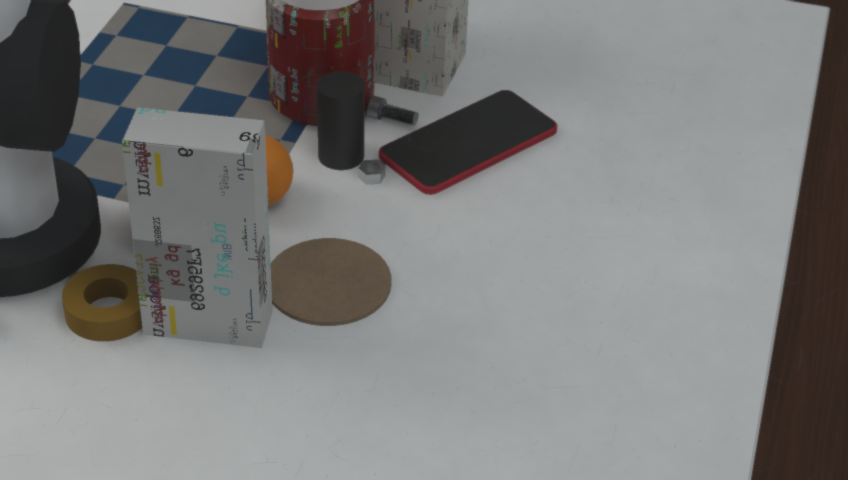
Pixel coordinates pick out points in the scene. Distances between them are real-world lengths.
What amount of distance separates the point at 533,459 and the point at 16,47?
17.50 inches

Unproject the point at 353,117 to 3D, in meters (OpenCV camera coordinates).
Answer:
(-0.056, -0.097, 1.337)

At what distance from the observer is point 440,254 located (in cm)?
129.2

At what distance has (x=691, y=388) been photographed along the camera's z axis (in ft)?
3.902

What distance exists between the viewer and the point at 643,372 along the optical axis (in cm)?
120.0

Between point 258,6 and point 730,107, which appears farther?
point 258,6

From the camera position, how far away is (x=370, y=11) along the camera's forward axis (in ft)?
4.473

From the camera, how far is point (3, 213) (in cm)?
122.4

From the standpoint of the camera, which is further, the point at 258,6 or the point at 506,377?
the point at 258,6

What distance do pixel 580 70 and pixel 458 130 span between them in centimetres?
15.0

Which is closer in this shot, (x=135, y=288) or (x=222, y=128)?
(x=222, y=128)

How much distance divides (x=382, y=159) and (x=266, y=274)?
0.215 metres

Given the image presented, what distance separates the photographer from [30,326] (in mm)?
1219

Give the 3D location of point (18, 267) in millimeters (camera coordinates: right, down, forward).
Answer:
(-293, 20, 1222)

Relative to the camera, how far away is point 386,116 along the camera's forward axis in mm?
1413

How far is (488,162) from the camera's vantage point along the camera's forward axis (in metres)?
1.369

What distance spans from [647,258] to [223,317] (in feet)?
1.088

